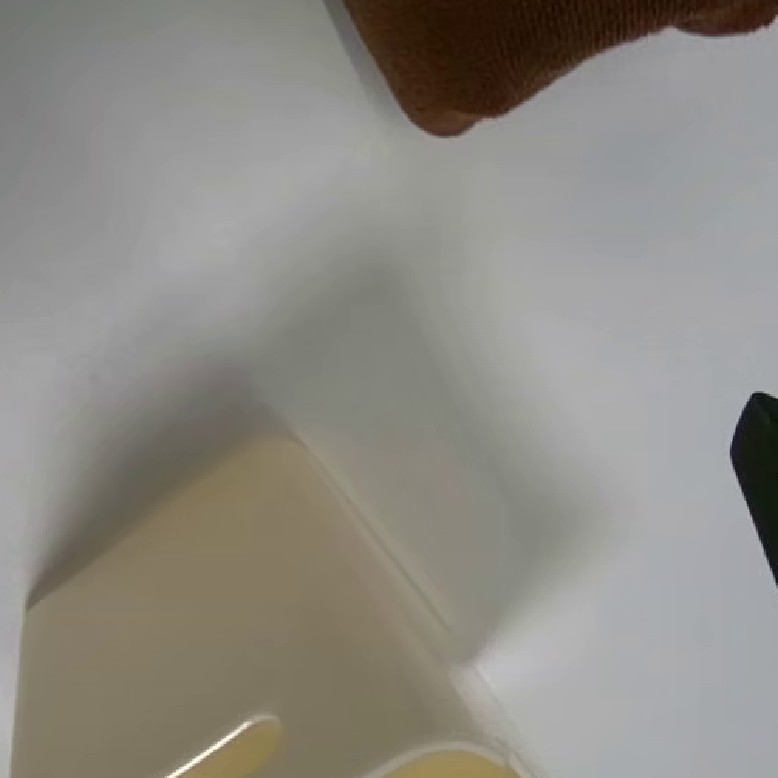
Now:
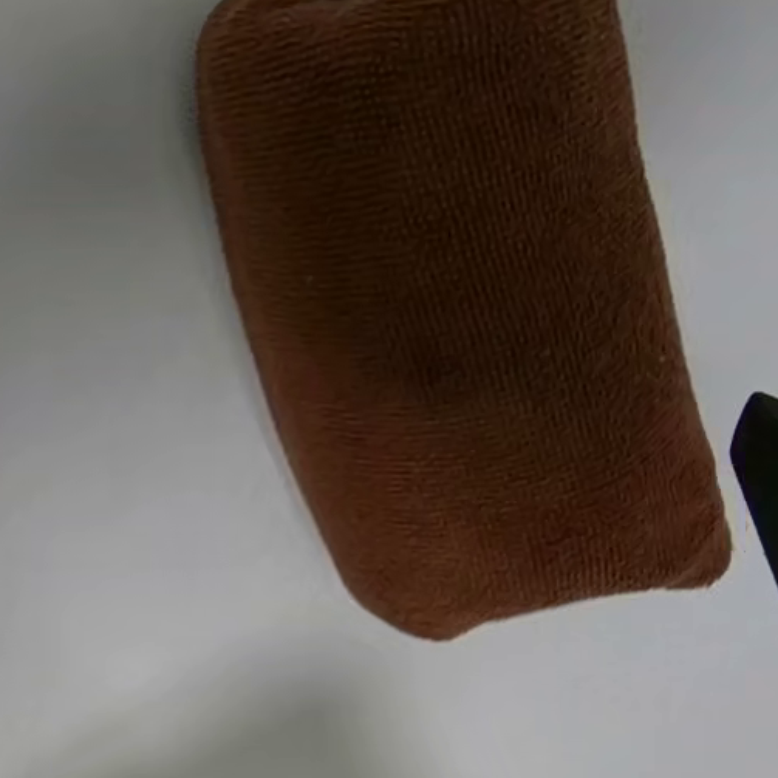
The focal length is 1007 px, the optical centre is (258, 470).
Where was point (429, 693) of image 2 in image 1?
[493, 255]
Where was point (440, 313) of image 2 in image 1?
out of view
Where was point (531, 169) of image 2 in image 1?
out of view
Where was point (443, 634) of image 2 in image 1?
[499, 104]
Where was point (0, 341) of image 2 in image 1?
out of view
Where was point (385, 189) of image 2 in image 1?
out of view
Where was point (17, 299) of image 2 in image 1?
out of view
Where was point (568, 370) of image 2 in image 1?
out of view
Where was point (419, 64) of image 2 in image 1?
out of view
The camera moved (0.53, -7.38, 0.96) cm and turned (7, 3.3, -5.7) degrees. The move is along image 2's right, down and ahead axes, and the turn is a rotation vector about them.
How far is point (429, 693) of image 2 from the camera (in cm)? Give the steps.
Same point in image 1: (493, 255)
Lens distortion: small
With the camera's turn undone = (493, 255) rotated by (-7, -3.3, 5.7) degrees = (443, 403)
Disparity in y = 403 - 693 = -290 px
Pixels from centre = 403 - 470 = -67 px
Depth = (focal length * move down - pixels from centre * move ahead) / disparity = (1007 * (-7.38) - (-67) * 0.96) / (-290) = (-7431.66 - (-64.32)) / (-290) = -7367.34 / (-290) = 25.4 cm
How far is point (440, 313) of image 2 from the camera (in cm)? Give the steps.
Same point in image 1: out of view, so can't triangulate
Depth by eye: about 16.1 cm
